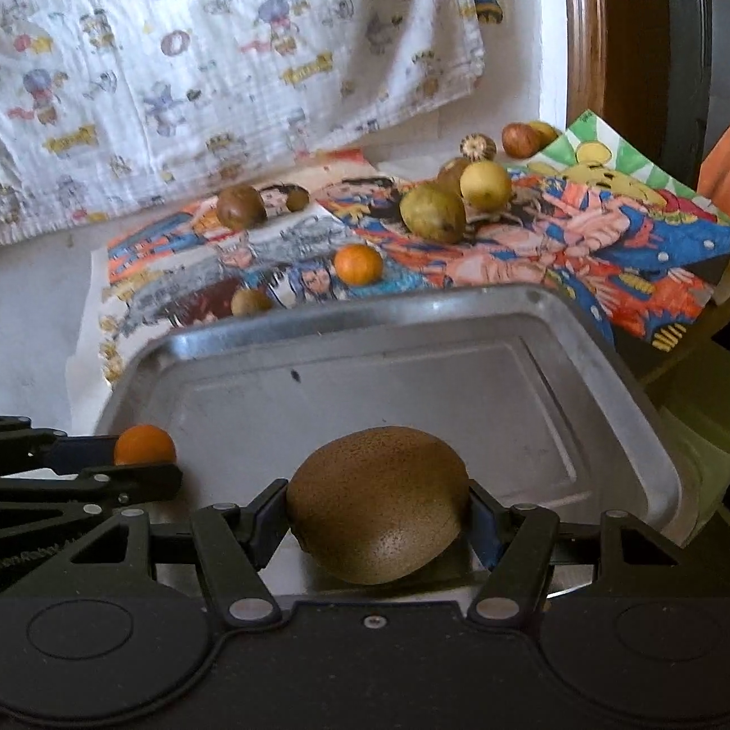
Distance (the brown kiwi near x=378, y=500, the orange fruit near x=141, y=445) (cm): 13.1
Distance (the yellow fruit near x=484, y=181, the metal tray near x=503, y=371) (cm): 25.5
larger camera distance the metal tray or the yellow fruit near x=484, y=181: yellow fruit
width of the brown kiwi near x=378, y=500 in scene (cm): 5.4
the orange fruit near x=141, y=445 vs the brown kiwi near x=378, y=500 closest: brown kiwi
